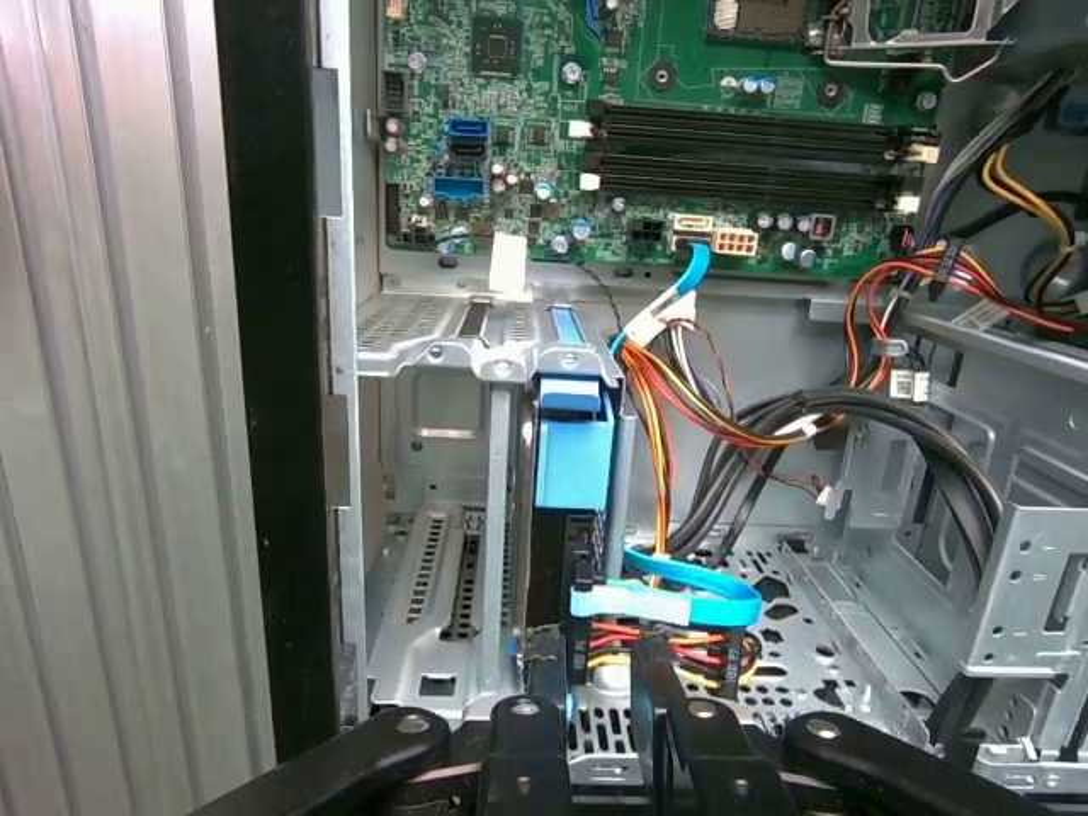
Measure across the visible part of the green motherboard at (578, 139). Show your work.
True size: about 23.8 cm
Endpoints: (383, 139), (935, 139)
Size in the image = 935 - 383 = 552 px
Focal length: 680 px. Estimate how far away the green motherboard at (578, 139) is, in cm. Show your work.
Distance = focal length * true size / size in the image = 680 * 23.8 / 552 = 29.3 cm
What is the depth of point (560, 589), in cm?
20.6
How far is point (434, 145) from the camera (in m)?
0.294
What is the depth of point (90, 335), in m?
0.334
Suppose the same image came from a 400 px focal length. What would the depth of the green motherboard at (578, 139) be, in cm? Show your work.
Distance = focal length * true size / size in the image = 400 * 23.8 / 552 = 17.2 cm
